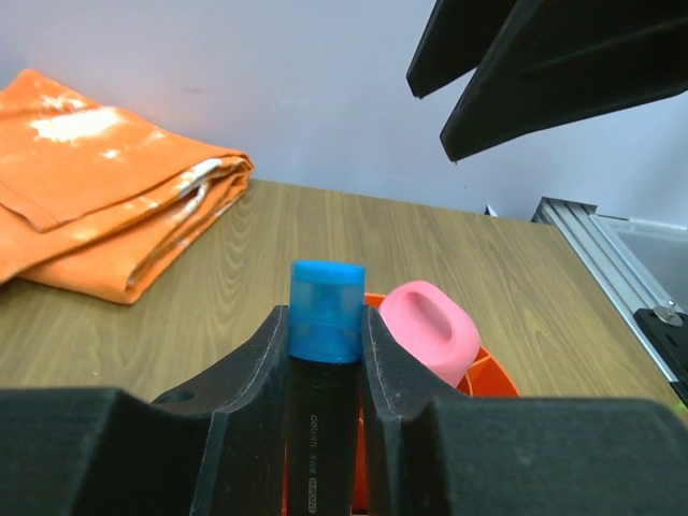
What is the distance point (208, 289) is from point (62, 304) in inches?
4.14

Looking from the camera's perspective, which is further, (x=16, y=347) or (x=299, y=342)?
(x=16, y=347)

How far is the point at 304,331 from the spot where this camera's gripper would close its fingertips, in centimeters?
1.6

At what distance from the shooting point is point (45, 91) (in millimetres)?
446

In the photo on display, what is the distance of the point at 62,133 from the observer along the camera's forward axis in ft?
1.35

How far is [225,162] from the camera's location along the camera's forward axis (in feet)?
1.41

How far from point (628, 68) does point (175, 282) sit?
0.33 metres

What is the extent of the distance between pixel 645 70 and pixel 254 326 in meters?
0.29

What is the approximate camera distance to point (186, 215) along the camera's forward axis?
383 mm

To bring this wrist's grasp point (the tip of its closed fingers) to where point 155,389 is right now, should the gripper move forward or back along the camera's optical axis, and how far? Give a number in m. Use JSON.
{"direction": "forward", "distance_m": 0.130}

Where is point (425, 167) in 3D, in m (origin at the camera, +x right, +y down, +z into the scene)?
(0.106, -0.130, 0.568)

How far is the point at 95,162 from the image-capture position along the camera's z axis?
0.39 meters

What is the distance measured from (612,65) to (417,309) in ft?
0.35

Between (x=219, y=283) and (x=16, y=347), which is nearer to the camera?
(x=16, y=347)

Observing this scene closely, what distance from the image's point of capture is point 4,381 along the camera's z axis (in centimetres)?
26.2

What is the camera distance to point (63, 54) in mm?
447

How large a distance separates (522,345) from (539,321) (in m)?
0.04

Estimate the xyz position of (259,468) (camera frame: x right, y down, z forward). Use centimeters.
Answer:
(-1.7, 4.0, 8.2)

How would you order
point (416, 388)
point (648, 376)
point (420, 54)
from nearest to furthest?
point (416, 388), point (420, 54), point (648, 376)

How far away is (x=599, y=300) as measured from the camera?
464 mm

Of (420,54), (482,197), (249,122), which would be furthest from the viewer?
(482,197)

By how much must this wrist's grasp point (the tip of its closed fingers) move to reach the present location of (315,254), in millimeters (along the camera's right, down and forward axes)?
(-25, -28, 272)

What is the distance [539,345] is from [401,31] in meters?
0.36

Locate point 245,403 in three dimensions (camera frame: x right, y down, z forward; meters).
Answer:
(-0.017, 0.024, 0.071)

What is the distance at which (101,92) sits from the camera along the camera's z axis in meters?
0.47

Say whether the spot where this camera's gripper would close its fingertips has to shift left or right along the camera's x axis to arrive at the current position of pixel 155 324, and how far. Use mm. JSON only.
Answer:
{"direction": "left", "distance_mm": 139}

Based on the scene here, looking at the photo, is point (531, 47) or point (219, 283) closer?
point (531, 47)
